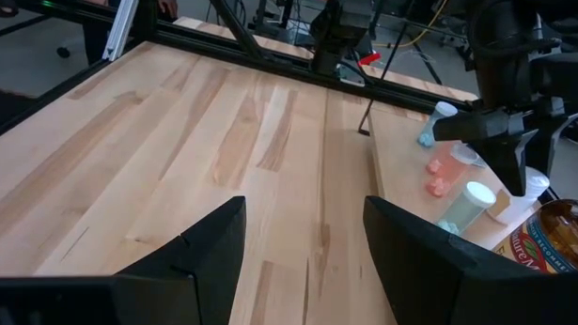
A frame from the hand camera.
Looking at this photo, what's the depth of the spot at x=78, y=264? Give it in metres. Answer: 0.252 m
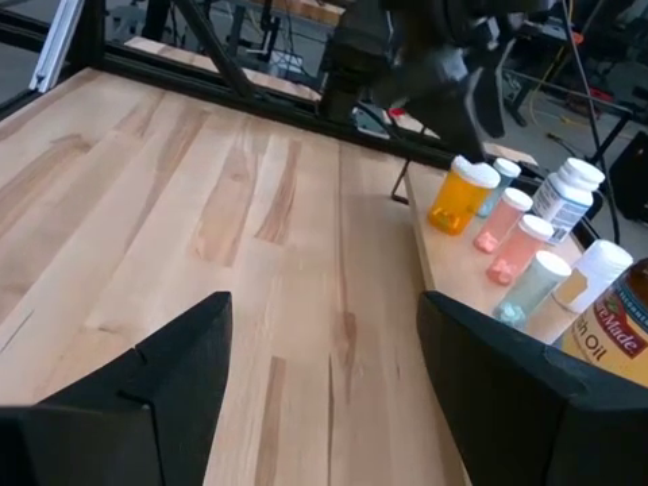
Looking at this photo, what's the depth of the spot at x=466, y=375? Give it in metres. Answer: 0.086 m
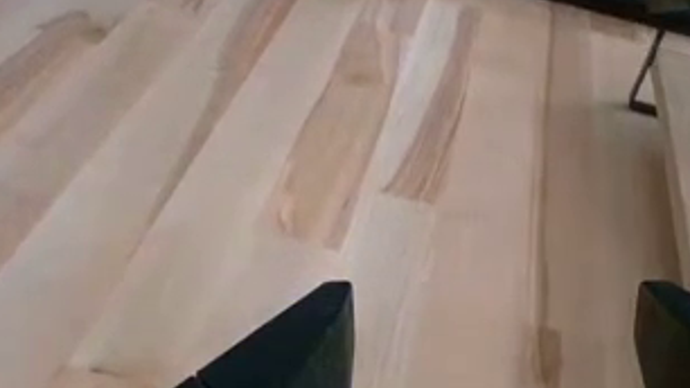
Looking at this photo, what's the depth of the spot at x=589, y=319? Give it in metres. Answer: 0.343 m
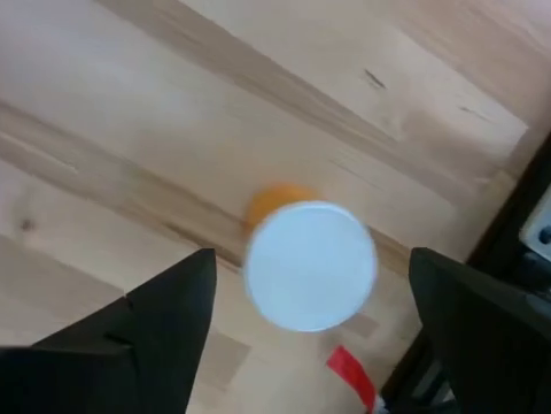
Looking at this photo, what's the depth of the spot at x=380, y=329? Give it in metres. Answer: 0.204 m
